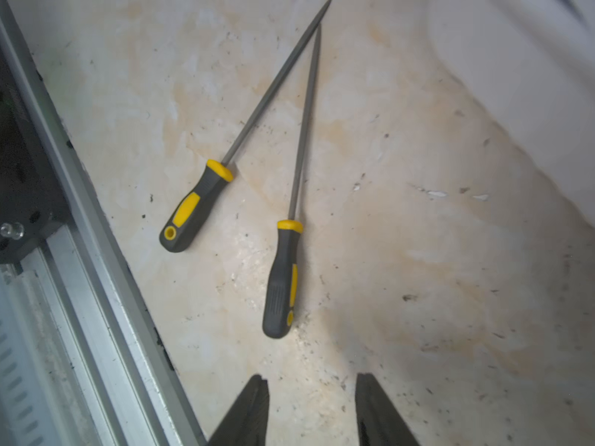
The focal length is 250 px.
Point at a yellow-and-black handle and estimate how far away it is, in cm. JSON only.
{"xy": [190, 214], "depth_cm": 15.4}
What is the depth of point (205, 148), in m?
0.17
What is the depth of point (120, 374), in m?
0.17
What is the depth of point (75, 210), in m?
0.19
